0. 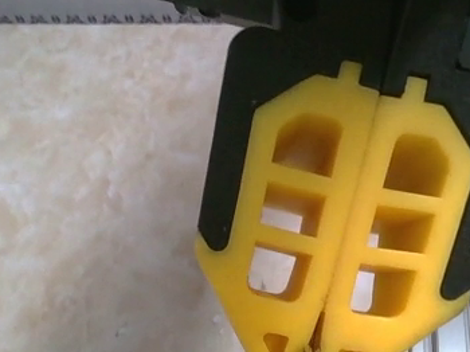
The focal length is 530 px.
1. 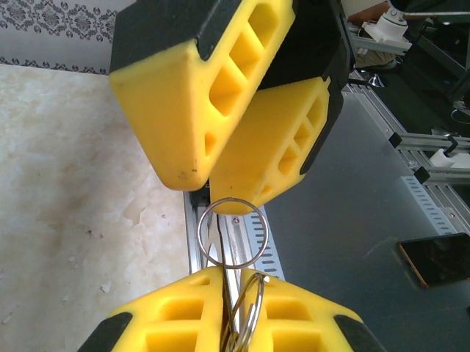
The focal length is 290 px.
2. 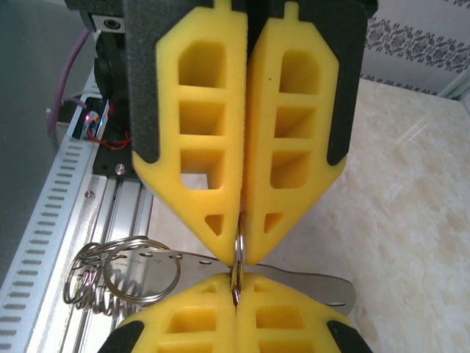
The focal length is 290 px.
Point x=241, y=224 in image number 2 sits 8 cm from the camera.
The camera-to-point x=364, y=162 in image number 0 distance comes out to 9 cm.
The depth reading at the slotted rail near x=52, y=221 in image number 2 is 33 cm.
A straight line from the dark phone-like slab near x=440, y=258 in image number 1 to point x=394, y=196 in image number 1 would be 13 cm long.
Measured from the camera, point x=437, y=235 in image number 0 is 9 cm away.
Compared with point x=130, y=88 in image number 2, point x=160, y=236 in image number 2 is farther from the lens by 29 cm.
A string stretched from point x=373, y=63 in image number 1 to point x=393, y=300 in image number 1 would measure 114 cm.
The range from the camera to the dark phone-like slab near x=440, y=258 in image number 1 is 49 cm.
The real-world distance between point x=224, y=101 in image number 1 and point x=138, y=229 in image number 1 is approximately 35 cm.
